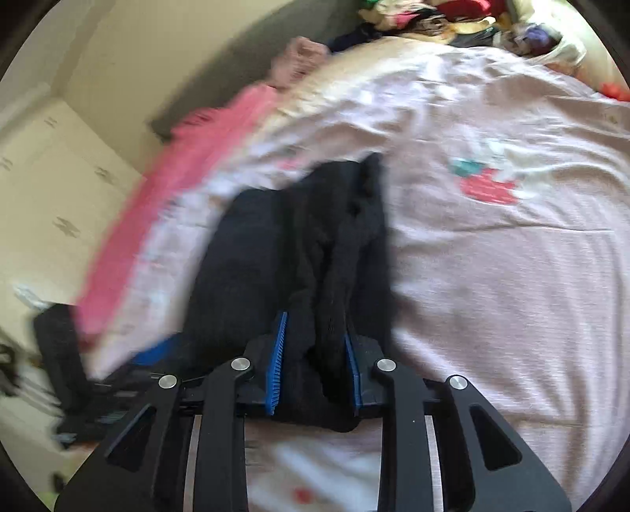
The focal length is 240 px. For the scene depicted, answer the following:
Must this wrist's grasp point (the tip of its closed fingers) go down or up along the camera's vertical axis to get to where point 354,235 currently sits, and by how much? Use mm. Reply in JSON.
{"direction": "up", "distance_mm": 51}

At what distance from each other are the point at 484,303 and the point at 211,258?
219 millimetres

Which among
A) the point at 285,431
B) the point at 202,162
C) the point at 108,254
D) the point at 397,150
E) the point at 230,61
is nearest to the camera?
the point at 285,431

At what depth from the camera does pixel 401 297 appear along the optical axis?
0.151 meters

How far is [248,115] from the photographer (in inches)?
34.17

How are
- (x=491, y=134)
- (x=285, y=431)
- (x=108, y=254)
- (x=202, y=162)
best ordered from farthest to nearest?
(x=108, y=254)
(x=202, y=162)
(x=491, y=134)
(x=285, y=431)

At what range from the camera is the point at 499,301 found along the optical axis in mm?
106

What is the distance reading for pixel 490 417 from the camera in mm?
45

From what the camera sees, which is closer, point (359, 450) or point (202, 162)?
point (359, 450)

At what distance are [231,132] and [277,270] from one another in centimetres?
89.4

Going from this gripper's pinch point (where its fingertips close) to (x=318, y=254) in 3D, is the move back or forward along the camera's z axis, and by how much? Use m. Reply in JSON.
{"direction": "forward", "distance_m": 0.024}

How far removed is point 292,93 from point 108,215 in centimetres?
223.0

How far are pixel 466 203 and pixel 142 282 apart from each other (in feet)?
2.600

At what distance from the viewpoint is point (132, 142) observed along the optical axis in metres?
1.930

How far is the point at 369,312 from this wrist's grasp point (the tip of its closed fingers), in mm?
32

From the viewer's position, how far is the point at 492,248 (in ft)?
0.413

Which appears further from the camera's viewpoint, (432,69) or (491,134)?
(432,69)

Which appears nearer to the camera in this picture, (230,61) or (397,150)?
(397,150)

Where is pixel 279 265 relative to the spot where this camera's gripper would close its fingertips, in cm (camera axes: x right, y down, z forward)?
(-2.5, -3.1, 4.2)

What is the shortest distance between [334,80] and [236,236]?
31.70 inches

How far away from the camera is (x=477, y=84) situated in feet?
0.719

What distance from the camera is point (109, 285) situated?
770 mm

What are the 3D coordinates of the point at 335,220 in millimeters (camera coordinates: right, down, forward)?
(15, -26, 165)

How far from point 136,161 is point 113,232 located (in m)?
1.745

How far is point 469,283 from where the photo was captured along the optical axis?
12.6 centimetres

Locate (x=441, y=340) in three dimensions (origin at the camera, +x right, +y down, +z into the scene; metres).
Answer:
(0.073, 0.046, 0.118)

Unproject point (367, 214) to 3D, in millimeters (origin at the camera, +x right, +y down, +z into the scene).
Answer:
(38, -30, 163)
